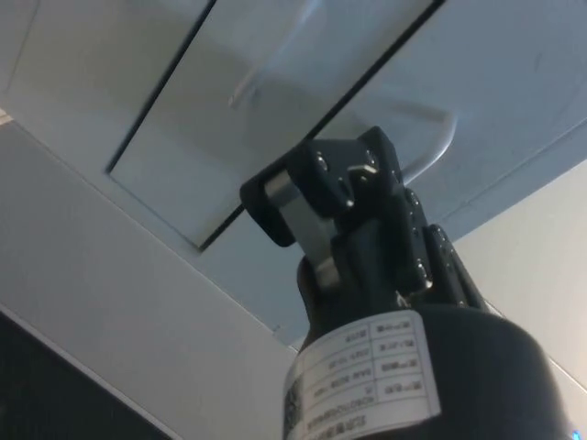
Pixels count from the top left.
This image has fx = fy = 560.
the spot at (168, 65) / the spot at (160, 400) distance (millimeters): 1300
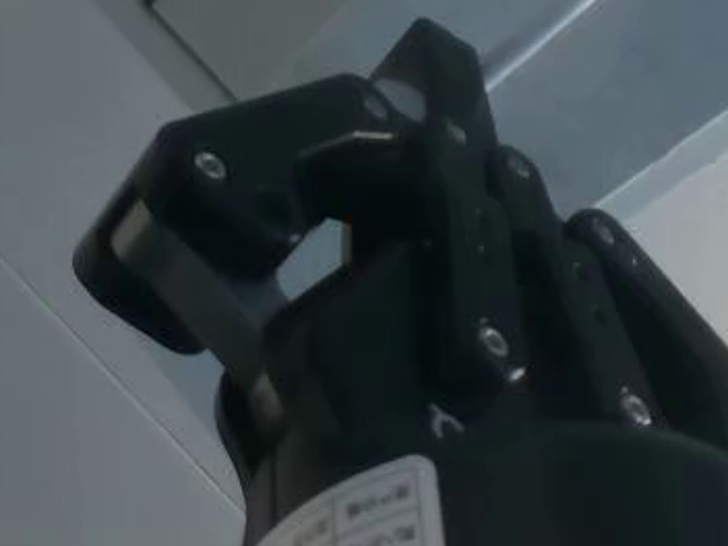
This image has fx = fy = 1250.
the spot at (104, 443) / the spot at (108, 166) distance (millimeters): 316
